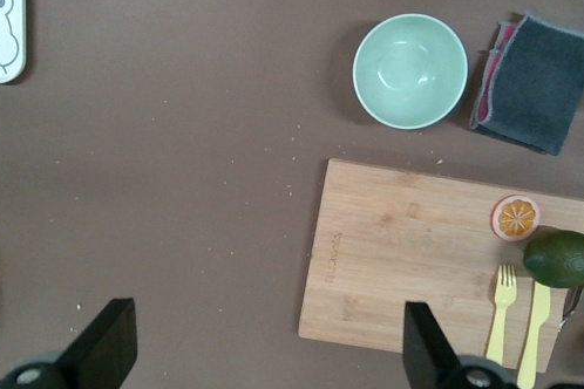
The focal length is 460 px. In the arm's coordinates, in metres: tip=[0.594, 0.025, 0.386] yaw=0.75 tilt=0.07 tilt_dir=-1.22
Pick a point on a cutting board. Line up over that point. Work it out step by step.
Cutting board: pixel (401, 236)
Going straight down, the gripper lands at: (300, 140)
Offset right in the image ≈ 0.121 m
Offset up in the image ≈ -0.117 m
Image right, in the arm's axes = (cos(yaw), sin(yaw)) = (cos(0.75), sin(0.75)) = (0.732, 0.682)
Image up, in the arm's axes = (-sin(yaw), cos(yaw)) = (-0.682, 0.732)
Move = offset right × image right + offset up × image up = 0.121 × (0.732, 0.682) + (-0.117) × (-0.682, 0.732) = (0.168, -0.003) m
Goal = tip + move = (0.594, 0.025) + (0.168, -0.003) = (0.762, 0.022) m
Distance to move = √(0.168² + (-0.003)²) = 0.168 m
Lined up already (within 0.02 m)? 0.168 ≥ 0.02, so no
